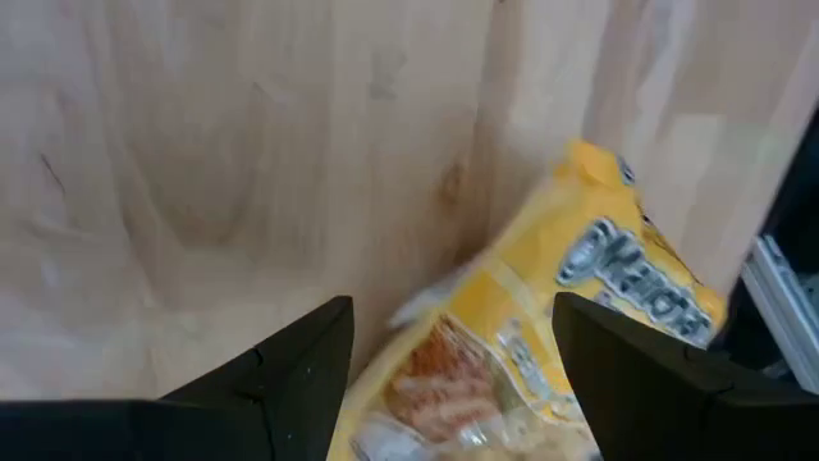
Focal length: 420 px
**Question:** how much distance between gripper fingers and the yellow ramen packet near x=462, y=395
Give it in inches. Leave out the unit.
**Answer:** 1.1

